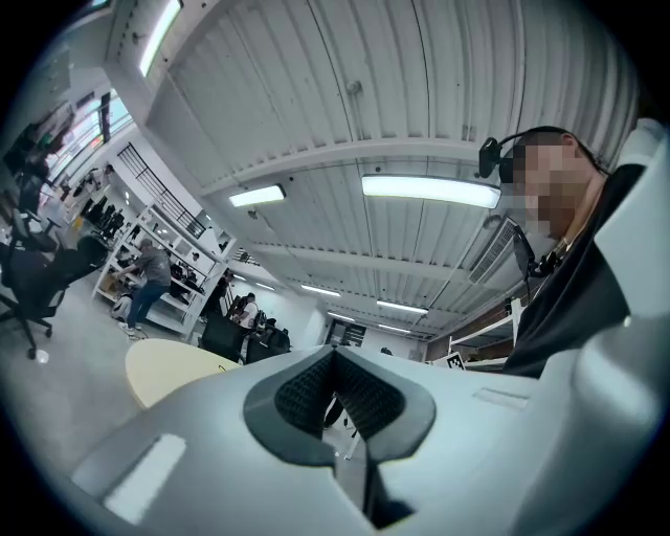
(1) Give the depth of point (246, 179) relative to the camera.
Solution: Roughly 1.91 m from the viewpoint.
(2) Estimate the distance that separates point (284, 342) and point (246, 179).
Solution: About 2.18 m.
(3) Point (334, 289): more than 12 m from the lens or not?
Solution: No.
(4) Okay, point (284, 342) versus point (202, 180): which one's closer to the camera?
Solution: Point (284, 342) is the nearer one.
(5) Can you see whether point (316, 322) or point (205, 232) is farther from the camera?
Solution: Point (205, 232) is the farther one.
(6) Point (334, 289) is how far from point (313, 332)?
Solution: Somewhere around 1.79 m.
